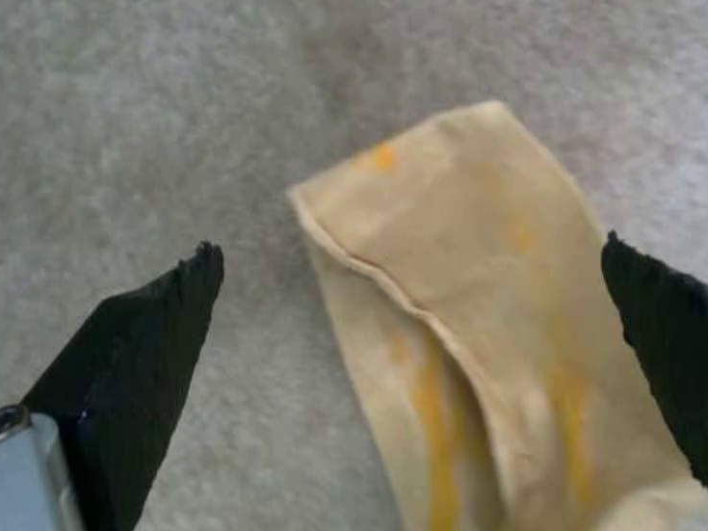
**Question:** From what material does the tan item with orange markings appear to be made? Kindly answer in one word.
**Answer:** Fabric

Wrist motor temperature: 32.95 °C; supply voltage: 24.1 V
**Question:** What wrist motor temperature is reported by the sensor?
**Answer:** The reported wrist motor temperature is 32.95 °C.

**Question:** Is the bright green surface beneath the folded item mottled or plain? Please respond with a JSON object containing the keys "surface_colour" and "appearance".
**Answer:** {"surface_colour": "grey, not bright green", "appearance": "mottled"}

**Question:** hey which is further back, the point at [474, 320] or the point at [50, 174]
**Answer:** the point at [50, 174]

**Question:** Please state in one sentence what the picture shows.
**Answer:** The picture shows a folded, tan item with orange markings lying on a flat surface, with dark gripper fingers at the left and right edges.

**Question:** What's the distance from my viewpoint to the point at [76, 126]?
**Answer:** Close to 0.281 m.

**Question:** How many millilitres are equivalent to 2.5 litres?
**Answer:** A volume of 2.5 litres is equivalent to 2500 millilitres.

